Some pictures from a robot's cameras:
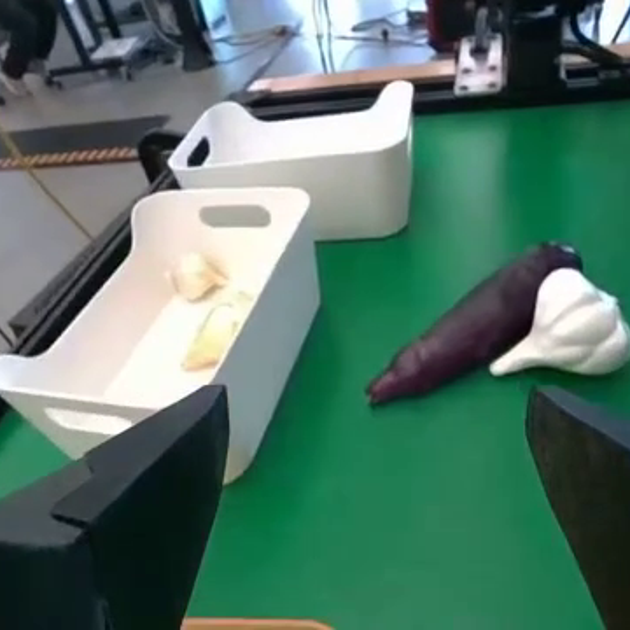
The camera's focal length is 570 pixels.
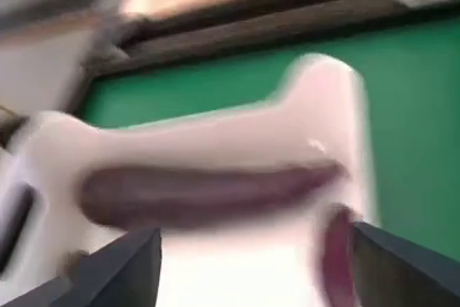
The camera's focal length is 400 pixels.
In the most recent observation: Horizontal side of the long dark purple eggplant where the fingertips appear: right
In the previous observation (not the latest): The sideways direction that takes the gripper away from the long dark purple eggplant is left.
